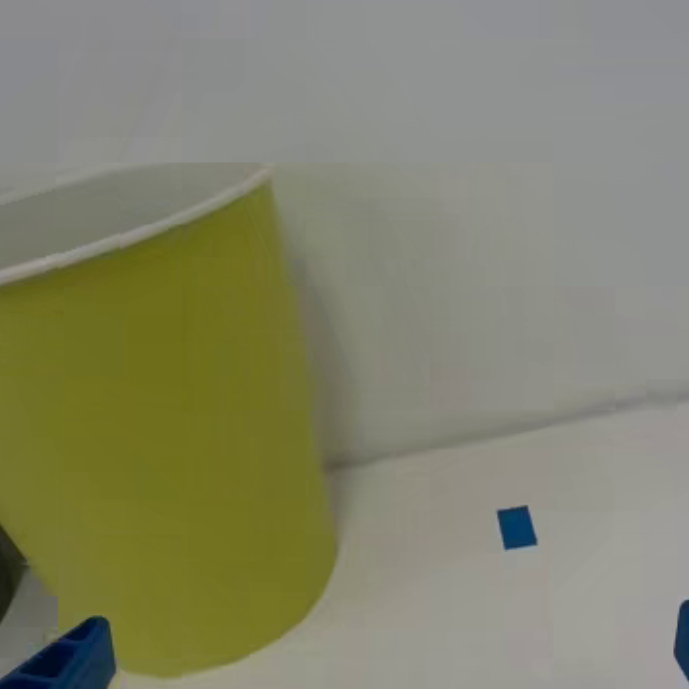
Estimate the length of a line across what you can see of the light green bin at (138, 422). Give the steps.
True size ≈ 28.5 cm
Edges: (88, 178), (165, 676)
Size in the image = √((165 - 88)² + (676 - 178)²) = 504 px
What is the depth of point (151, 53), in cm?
41.9
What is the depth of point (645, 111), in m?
0.449
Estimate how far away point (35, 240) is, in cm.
44.1
